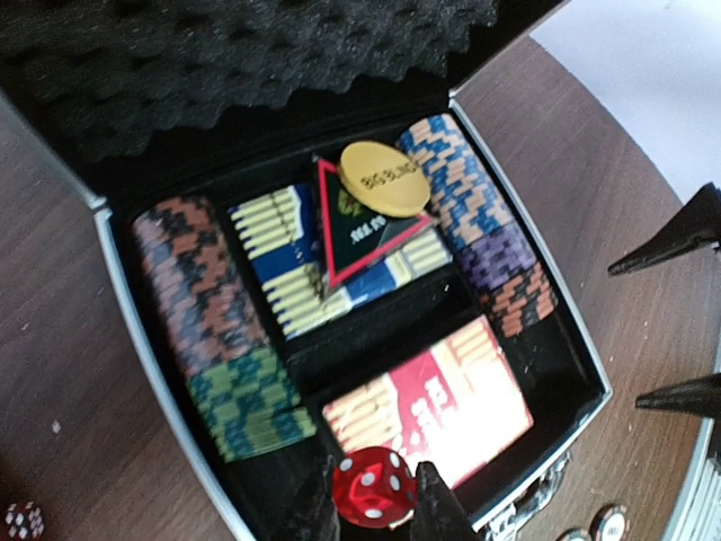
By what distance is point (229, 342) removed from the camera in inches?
5.09

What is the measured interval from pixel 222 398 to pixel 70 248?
0.12 metres

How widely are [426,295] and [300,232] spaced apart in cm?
7.6

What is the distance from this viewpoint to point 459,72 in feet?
0.61

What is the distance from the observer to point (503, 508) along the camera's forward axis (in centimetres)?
15.5

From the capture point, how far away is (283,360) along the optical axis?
0.16 metres

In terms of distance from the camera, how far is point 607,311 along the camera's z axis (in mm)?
247

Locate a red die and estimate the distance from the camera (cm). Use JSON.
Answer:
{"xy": [371, 479], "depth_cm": 8.5}

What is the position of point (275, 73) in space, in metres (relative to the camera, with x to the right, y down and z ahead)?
(-0.039, -0.085, 0.136)

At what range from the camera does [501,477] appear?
0.15m

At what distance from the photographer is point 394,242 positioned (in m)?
0.17

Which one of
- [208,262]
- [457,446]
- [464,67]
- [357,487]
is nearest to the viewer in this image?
[357,487]

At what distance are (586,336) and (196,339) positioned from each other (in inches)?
7.84

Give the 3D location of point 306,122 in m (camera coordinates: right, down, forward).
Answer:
(-0.030, -0.075, 0.166)

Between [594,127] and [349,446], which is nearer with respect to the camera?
[349,446]

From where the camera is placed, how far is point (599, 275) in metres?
0.25

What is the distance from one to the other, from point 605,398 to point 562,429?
43 millimetres

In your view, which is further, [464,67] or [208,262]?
[464,67]
